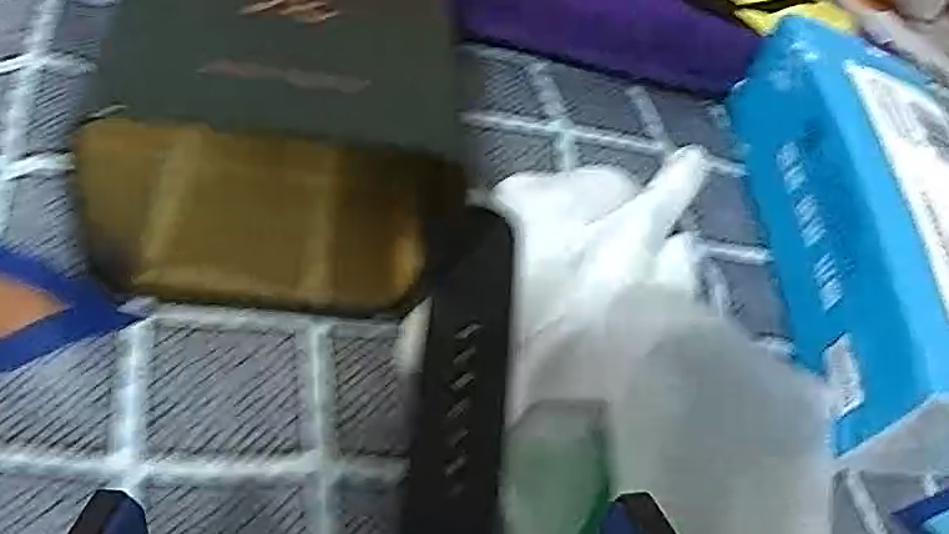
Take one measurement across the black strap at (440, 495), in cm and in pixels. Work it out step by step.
True size ≈ 2.1 cm
Endpoints: (398, 488), (500, 505)
Size in pixels = √((500 − 398)² + (505 − 488)²) = 103 px
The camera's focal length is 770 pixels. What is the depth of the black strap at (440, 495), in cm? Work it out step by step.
Distance = focal length × true size ÷ size in pixels = 770 × 2.1 ÷ 103 = 15.7 cm
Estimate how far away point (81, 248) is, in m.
0.164
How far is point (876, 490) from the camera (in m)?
0.203
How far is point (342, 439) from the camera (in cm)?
17.1
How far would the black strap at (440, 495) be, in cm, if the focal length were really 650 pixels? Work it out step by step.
Distance = focal length × true size ÷ size in pixels = 650 × 2.1 ÷ 103 = 13.3 cm
